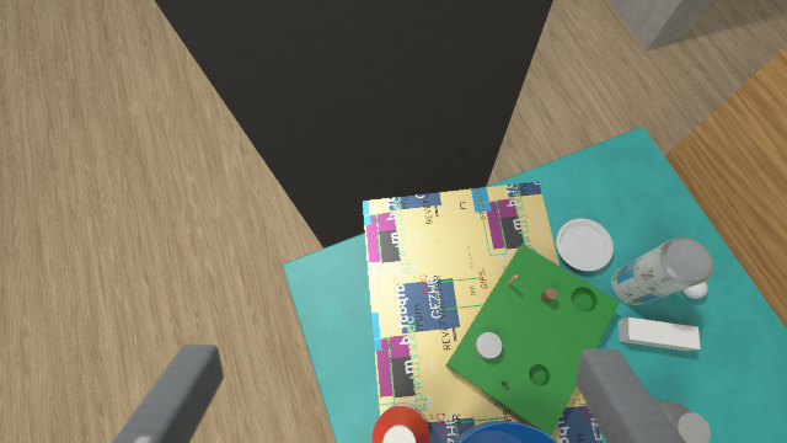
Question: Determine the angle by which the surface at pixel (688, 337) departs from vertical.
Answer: 90 deg

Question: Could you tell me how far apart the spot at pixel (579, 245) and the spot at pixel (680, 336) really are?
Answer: 16cm

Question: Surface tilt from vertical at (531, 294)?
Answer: 90 deg

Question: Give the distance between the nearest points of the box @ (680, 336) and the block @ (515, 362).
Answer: 2cm

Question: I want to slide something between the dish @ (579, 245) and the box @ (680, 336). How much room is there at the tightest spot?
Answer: 7cm

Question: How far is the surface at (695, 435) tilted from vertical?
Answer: 90 deg

